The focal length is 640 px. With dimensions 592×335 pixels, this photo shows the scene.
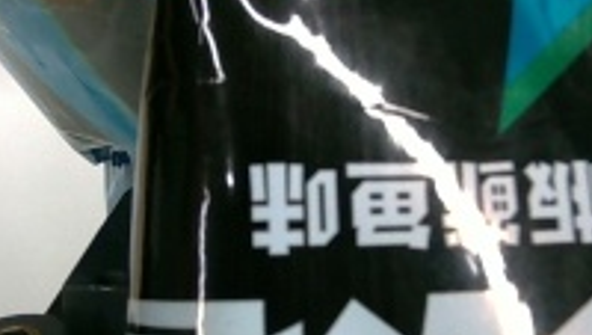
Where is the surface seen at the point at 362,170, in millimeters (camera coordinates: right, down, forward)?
(6, 0, 62)

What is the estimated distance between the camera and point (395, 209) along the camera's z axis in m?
0.062

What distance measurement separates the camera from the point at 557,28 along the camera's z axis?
66 millimetres

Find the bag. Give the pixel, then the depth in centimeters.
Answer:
(401, 197), 6.2 centimeters

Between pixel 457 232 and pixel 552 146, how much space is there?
13 millimetres

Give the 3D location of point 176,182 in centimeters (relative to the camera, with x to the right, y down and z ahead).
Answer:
(-1.2, 0.1, 6.3)

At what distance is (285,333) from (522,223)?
0.025 m

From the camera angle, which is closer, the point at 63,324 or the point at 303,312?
the point at 303,312

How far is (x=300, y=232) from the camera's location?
0.061 m

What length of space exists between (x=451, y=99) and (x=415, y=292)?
19 millimetres

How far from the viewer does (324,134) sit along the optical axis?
2.45 inches

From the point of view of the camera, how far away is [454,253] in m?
0.062

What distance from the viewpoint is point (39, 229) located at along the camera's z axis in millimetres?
274

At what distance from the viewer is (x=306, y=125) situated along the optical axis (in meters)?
0.062

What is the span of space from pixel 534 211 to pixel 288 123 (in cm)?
2.6

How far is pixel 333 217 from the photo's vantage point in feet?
0.202
